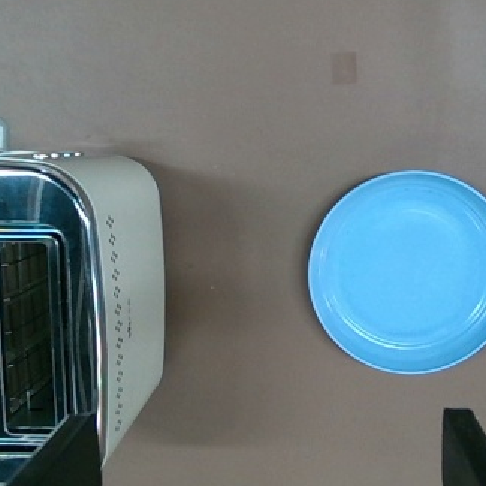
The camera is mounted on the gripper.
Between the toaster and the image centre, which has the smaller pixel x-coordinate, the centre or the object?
The object
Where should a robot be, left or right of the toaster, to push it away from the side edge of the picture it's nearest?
Left
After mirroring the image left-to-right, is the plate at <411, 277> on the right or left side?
Left
